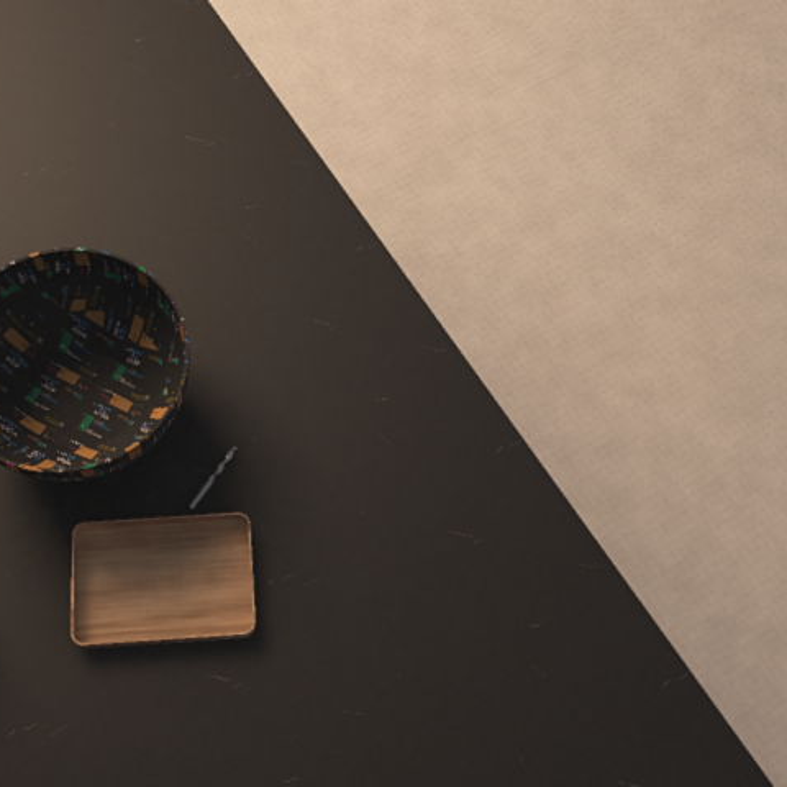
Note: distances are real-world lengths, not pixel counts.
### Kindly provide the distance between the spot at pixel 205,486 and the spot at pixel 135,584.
96mm

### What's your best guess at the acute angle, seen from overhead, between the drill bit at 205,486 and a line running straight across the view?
58°

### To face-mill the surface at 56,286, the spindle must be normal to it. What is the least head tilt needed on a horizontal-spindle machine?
22°

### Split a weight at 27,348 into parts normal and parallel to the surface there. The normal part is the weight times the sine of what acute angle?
45°

